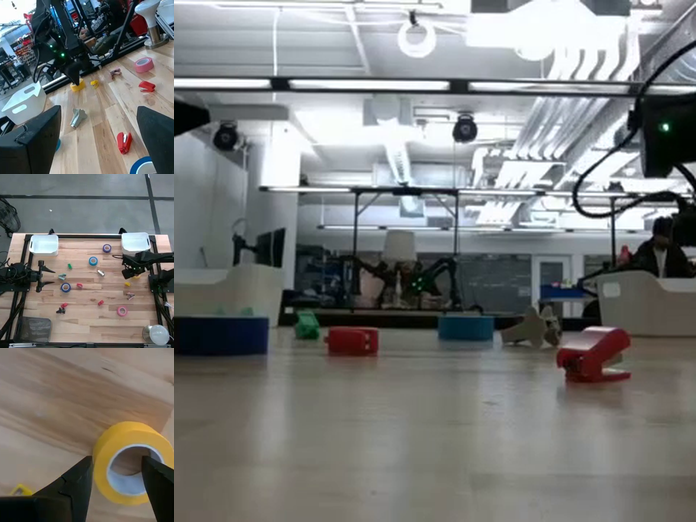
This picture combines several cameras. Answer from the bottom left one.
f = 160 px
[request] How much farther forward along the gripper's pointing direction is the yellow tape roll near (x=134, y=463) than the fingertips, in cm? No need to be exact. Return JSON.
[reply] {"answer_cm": 2}
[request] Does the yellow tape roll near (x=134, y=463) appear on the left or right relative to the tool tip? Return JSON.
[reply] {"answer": "right"}
